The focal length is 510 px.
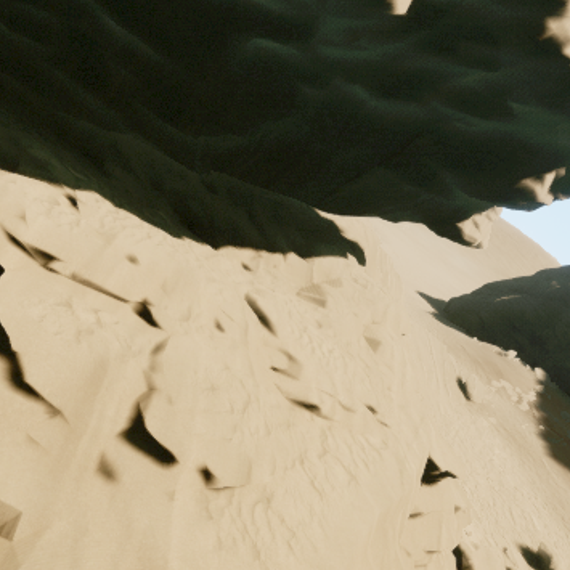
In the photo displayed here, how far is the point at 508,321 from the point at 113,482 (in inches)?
1909

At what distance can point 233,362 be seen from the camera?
29.7ft

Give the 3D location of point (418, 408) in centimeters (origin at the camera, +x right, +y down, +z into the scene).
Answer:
(331, 305, 1241)

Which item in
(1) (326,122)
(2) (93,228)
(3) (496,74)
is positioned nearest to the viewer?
(2) (93,228)

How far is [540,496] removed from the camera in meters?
25.6

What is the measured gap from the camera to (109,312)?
8.35m

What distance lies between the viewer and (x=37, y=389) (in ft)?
20.6

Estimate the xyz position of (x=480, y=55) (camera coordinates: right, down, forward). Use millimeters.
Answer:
(3685, -4283, 9450)

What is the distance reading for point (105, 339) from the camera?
7.48 m

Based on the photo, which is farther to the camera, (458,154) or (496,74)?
(458,154)

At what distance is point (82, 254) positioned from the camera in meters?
8.49

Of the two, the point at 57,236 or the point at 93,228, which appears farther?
the point at 93,228

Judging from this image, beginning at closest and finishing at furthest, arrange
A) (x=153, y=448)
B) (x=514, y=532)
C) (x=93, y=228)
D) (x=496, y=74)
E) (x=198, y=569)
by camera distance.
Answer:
(x=198, y=569), (x=153, y=448), (x=93, y=228), (x=496, y=74), (x=514, y=532)

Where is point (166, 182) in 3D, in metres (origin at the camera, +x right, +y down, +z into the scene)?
(-3.34, -2.92, 14.99)

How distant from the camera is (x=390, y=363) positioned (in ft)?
42.9

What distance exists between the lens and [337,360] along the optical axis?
11150 millimetres

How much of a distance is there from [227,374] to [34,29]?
6.89 m

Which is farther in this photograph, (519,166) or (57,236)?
(519,166)

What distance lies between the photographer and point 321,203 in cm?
1781

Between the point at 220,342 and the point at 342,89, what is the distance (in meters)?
6.95

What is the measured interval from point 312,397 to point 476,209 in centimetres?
1074

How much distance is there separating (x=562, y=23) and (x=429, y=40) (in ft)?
7.16

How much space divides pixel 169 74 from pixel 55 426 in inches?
257
